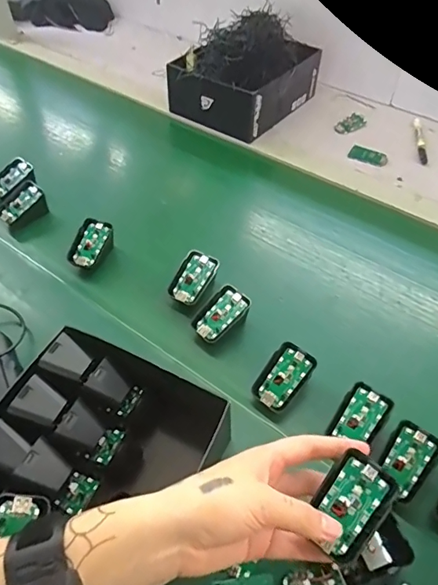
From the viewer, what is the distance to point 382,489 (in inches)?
12.78

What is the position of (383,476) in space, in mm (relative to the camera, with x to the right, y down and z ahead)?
(117, 131, 329)

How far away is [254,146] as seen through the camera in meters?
0.81

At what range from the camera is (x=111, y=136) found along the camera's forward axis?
1434 mm

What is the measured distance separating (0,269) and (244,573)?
46.4cm

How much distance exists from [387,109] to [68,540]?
0.89 metres

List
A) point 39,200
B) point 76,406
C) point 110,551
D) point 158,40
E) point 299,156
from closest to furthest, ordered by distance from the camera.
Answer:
point 110,551 → point 76,406 → point 39,200 → point 299,156 → point 158,40

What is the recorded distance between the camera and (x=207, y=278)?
574 millimetres

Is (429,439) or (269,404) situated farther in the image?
(269,404)

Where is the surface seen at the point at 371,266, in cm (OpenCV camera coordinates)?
(20.7, -3.5, 62.3)

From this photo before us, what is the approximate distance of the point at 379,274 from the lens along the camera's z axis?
0.61 m

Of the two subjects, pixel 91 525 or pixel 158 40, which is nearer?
pixel 91 525

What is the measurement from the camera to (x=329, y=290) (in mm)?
598

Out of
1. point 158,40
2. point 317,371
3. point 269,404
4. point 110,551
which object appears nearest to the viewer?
point 110,551

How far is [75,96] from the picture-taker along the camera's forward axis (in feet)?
4.25

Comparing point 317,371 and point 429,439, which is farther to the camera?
point 317,371

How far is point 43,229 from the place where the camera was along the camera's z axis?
0.68 meters

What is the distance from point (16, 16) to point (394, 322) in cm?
119.9

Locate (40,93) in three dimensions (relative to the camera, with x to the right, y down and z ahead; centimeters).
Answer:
(-48.1, -53.5, 123.3)

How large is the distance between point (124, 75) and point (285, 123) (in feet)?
1.55

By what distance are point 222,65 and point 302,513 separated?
691 millimetres

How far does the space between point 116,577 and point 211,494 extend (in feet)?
0.24

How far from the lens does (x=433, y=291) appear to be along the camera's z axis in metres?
0.59
